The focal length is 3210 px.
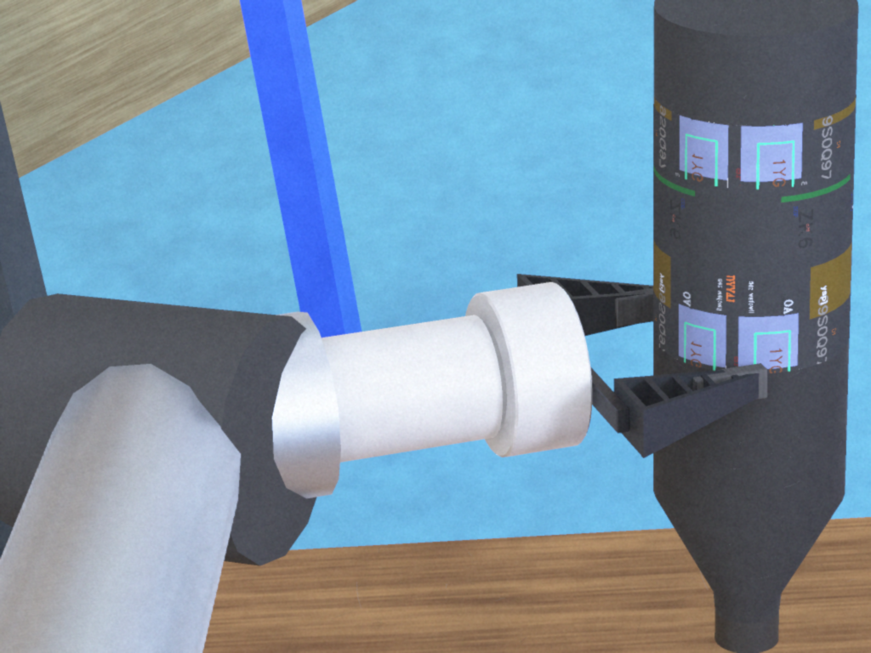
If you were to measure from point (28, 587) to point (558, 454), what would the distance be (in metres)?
2.149

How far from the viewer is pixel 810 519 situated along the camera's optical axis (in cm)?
144.0

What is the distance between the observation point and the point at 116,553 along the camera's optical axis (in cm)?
113.0

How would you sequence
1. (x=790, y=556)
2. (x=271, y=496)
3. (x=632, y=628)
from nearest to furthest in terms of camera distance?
(x=271, y=496)
(x=790, y=556)
(x=632, y=628)

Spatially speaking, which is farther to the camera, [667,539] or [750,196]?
[667,539]

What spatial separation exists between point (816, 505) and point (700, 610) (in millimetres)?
195

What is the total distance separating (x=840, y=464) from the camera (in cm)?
144.9

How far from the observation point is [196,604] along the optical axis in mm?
1152

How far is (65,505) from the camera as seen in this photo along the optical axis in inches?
46.19

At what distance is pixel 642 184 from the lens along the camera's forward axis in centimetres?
367.7

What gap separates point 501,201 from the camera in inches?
145.28

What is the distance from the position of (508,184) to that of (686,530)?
228.2cm

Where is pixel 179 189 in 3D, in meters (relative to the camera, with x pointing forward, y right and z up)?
(3.829, -0.306, 0.164)

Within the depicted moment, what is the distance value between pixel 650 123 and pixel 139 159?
62.6cm

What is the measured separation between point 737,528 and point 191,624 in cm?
37.2

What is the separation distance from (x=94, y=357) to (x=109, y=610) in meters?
0.267

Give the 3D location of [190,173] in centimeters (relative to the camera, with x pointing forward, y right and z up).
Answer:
(385.8, -29.5, 18.4)

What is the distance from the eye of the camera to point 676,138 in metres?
1.380

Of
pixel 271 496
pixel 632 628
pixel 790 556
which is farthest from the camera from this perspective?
pixel 632 628

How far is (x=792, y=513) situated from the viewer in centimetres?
143.4

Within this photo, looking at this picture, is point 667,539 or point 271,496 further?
point 667,539

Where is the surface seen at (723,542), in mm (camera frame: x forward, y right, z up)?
(1445, 130, -98)

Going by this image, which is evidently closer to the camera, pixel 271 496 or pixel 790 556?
pixel 271 496
